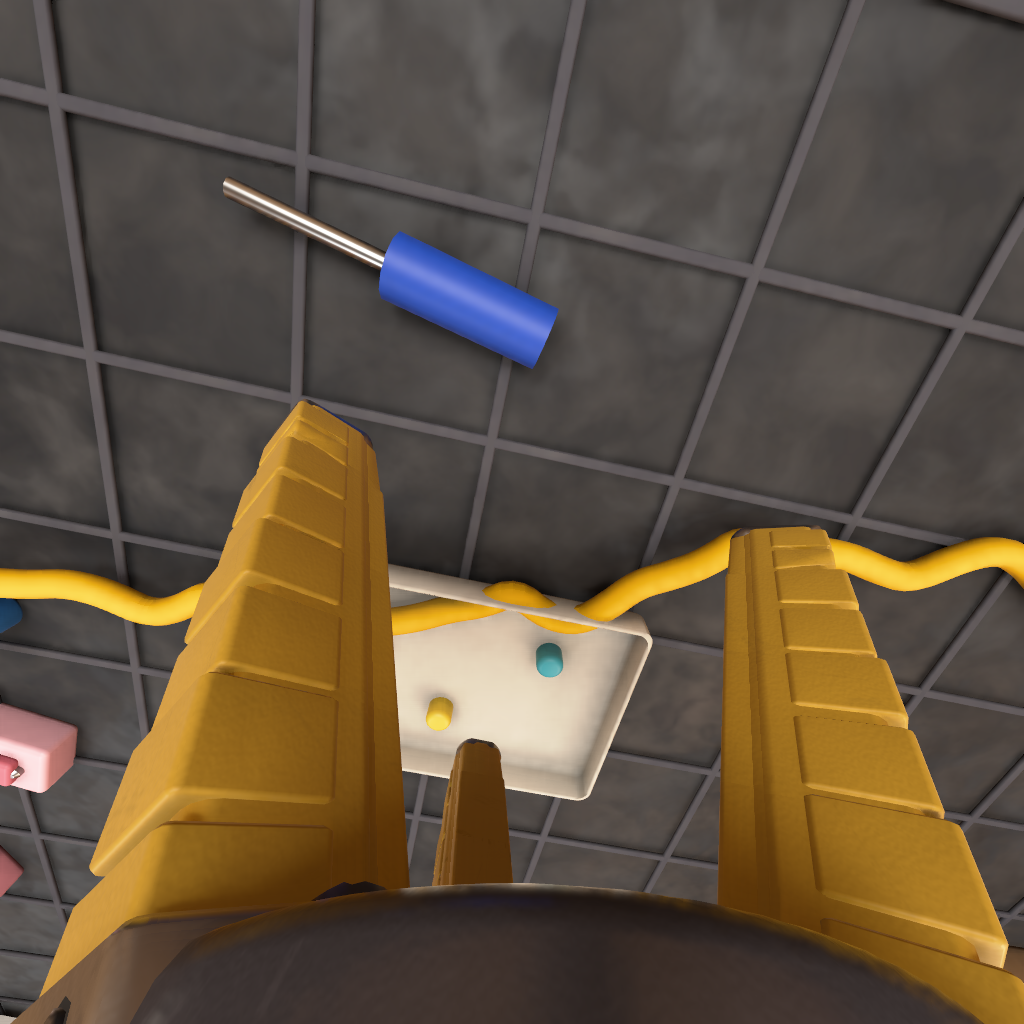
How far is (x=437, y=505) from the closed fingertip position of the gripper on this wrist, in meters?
0.12

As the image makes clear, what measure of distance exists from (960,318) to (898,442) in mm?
58

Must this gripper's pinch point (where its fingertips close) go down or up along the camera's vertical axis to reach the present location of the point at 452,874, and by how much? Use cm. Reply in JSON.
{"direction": "down", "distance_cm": 5.3}

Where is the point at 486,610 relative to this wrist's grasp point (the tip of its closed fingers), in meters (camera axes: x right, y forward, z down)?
(-0.018, 0.109, 0.028)

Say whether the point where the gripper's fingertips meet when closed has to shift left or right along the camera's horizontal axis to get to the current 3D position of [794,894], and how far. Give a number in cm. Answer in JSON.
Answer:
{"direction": "right", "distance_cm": 2.7}

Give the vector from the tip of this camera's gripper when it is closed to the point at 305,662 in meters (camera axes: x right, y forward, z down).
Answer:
(-0.029, -0.080, -0.007)

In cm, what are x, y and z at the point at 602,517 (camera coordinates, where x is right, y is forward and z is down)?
(5.0, 24.6, 0.3)

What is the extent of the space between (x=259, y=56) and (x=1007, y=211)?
0.32 m

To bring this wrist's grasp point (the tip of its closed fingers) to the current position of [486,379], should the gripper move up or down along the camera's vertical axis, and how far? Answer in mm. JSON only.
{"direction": "up", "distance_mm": 91}

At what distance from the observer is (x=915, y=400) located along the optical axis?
21.5 centimetres

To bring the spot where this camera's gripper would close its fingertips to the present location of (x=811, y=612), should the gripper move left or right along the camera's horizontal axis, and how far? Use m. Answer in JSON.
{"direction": "right", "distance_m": 0.053}

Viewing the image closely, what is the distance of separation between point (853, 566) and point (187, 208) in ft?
1.19

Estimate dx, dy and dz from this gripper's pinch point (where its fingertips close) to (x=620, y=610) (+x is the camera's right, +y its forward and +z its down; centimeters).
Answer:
(5.5, 10.8, 2.8)

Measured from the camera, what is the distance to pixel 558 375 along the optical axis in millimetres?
218

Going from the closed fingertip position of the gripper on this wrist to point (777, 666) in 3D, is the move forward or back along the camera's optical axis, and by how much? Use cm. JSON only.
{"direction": "back", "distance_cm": 5.7}

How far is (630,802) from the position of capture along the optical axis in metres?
0.33

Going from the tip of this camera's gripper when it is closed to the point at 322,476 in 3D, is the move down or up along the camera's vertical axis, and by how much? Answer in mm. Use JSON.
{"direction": "up", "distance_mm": 32}

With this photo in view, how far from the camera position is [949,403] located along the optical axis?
0.717 ft

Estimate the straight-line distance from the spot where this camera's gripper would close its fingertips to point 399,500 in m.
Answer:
0.13

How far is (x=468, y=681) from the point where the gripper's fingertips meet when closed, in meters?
0.17
